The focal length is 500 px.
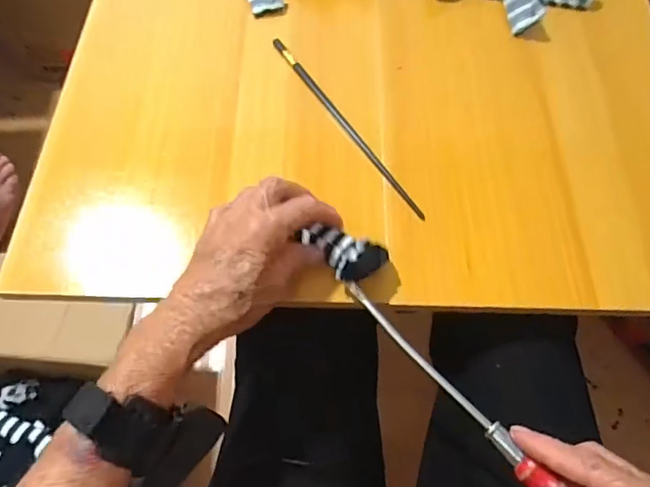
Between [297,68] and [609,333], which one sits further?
[609,333]

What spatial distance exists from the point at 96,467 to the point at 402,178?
309mm

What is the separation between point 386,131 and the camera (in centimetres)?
45.4

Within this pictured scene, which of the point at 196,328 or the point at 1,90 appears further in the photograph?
the point at 1,90

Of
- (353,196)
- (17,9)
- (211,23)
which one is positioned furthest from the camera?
(17,9)

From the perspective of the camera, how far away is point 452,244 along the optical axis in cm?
40.3

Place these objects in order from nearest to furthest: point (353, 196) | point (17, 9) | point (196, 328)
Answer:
point (196, 328) → point (353, 196) → point (17, 9)

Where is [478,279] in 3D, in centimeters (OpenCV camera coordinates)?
(11.9, 2.8, 38.8)

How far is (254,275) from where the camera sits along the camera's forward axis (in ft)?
1.040

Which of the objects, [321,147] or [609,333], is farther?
[609,333]

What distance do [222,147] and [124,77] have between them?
4.98 inches

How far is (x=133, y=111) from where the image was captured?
453 millimetres

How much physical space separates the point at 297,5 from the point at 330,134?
177mm

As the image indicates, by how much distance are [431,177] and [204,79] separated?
0.234 meters

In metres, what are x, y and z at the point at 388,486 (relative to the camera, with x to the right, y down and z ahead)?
(0.057, 0.218, 0.452)

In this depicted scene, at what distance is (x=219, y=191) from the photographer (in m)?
0.420

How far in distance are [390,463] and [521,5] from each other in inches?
18.29

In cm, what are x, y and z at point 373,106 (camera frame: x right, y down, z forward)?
(4.6, -12.9, 46.8)

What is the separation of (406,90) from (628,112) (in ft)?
0.673

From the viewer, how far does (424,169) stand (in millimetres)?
444

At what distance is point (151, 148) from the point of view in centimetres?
43.9

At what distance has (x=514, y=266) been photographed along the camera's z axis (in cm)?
39.5

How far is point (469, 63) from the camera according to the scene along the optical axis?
19.37 inches
